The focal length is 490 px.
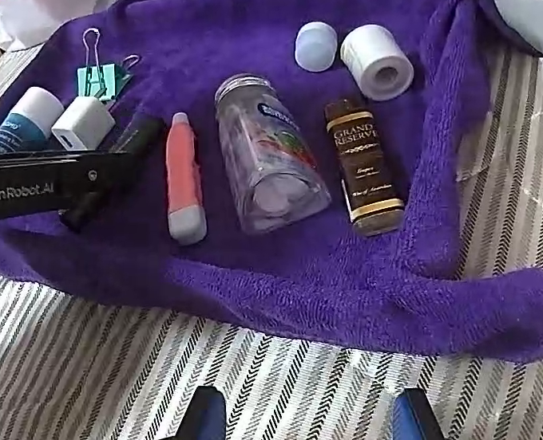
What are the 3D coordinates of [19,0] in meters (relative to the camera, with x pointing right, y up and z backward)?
(-0.245, 0.218, -0.398)

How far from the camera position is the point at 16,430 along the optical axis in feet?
0.665

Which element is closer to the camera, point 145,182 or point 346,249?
point 346,249

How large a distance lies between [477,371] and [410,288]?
4.8 cm

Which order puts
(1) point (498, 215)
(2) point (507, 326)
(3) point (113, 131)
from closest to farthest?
(2) point (507, 326) < (1) point (498, 215) < (3) point (113, 131)

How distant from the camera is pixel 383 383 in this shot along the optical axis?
16.4 cm

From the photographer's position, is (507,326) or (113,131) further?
(113,131)

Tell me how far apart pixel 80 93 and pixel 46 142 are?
46mm

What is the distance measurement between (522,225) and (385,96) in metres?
0.096

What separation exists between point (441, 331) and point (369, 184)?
0.259ft

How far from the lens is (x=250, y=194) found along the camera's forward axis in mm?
196

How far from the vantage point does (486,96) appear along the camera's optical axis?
0.725ft

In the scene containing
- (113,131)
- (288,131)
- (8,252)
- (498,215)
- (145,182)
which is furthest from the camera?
(113,131)

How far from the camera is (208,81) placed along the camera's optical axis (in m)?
0.301

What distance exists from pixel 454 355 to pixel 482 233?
0.180 feet

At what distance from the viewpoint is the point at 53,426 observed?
0.646 feet

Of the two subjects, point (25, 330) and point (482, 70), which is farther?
point (25, 330)

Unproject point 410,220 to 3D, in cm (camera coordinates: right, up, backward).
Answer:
(4.6, 0.0, -16.0)

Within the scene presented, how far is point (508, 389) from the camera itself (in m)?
0.147

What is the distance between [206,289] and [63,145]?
206 mm

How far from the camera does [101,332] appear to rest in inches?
8.64

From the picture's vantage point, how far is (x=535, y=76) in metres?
0.231

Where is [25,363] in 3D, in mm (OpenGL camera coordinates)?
(-129, -70, -225)
